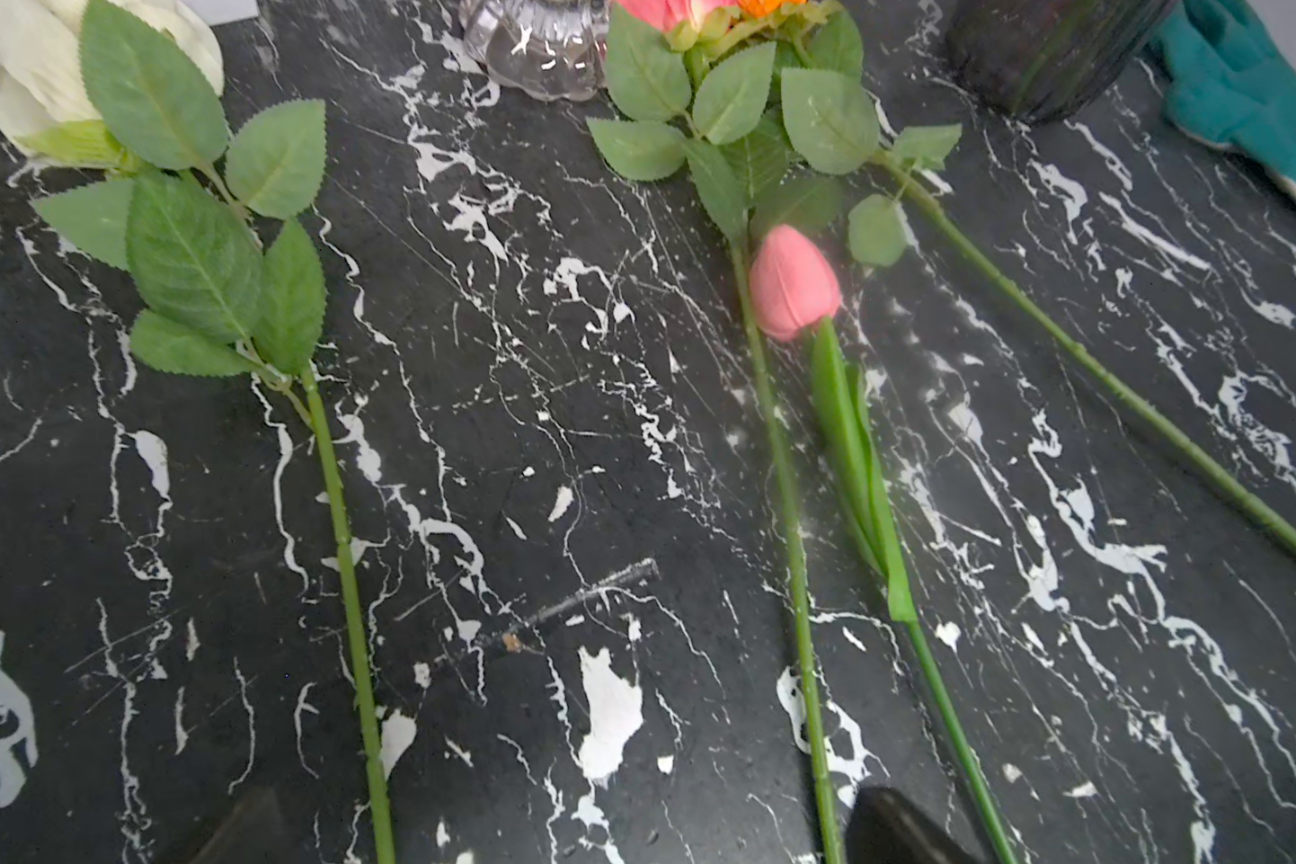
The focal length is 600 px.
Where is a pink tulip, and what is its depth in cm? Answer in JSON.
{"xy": [794, 287], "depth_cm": 25.7}
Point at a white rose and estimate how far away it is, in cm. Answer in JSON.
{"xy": [27, 17], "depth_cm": 21.4}
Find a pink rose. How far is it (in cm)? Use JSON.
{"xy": [674, 3], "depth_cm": 30.5}
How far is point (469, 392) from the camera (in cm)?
24.9
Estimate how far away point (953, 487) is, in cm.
27.4
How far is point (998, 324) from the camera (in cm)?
31.4
